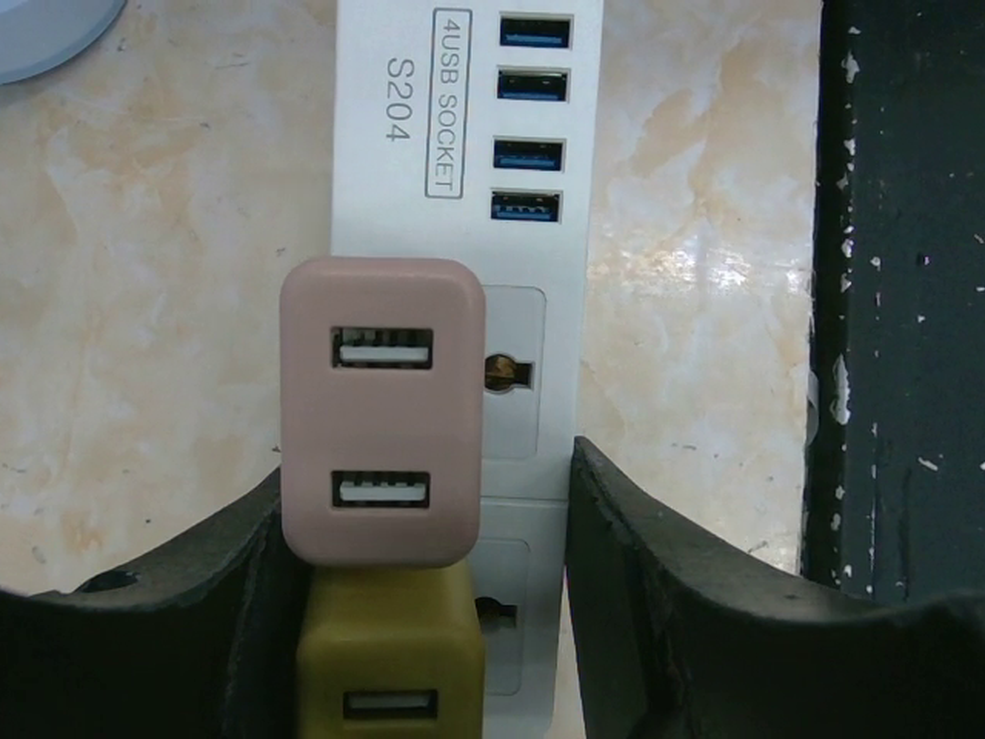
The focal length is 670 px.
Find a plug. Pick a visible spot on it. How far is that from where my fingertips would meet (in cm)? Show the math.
Where the fingertips would meet: at (449, 456), depth ≈ 14.9 cm
Plug: at (382, 316), depth ≈ 8.1 cm
Forward = object depth - fingertip depth = 8.1 - 14.9 = -6.8 cm
Right of the fingertips ≈ -0.8 cm
Down from the fingertips ≈ -2.6 cm
Total distance = √(forward² + right² + down²) = √((-6.8)² + (-0.8)² + (-2.6)²) = 7.3 cm
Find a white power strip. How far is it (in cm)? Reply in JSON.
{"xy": [464, 77], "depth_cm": 11.8}
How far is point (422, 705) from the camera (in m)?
0.086
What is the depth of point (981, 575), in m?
0.170
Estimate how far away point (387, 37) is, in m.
0.118
